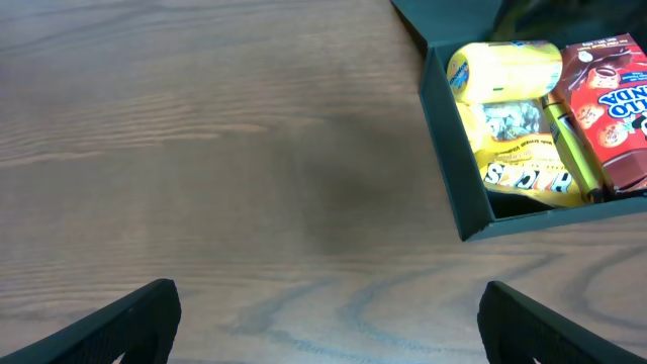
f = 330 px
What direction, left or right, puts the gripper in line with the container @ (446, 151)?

right

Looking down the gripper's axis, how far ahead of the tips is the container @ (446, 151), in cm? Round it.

24 cm

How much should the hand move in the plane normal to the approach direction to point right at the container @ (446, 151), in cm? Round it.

12 cm right / 4 cm down

